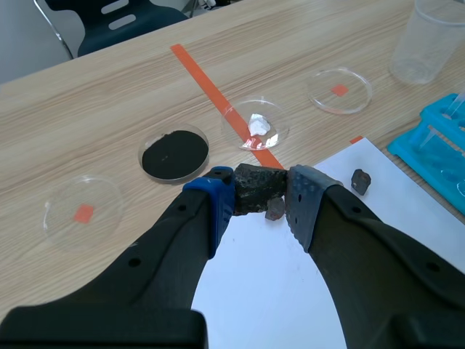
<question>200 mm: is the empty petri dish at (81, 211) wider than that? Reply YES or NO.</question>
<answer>NO</answer>
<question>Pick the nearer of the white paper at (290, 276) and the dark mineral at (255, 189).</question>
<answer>the dark mineral</answer>
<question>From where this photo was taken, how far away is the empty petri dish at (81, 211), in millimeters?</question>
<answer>330 mm</answer>
